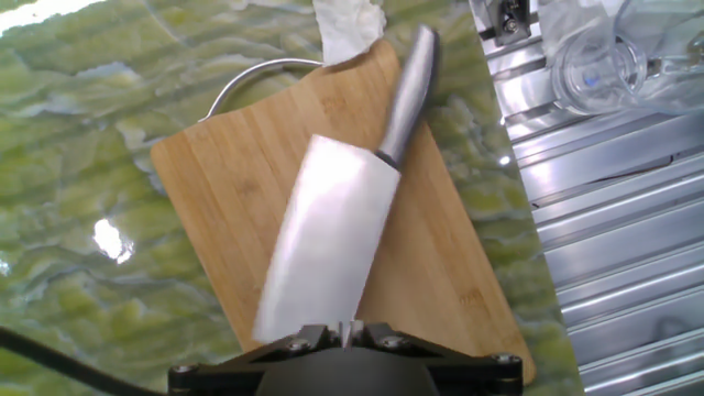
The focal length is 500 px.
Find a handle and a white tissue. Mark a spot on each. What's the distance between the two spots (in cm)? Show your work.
Handle: pixel (419, 73), depth ≈ 39.2 cm
White tissue: pixel (350, 18), depth ≈ 42.6 cm
Difference across the image ≈ 7.8 cm
Depth difference = 42.6 − 39.2 = 3.4 cm
Straight-line distance = √(difference across the image² + depth difference²) = √(7.8² + 3.4²) = 8.5 cm
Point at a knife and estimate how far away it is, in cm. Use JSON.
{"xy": [348, 177], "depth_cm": 36.1}
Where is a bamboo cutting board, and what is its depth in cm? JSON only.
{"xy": [226, 163], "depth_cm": 44.1}
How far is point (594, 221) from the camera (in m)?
0.457
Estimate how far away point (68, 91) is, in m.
0.457
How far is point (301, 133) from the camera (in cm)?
43.7
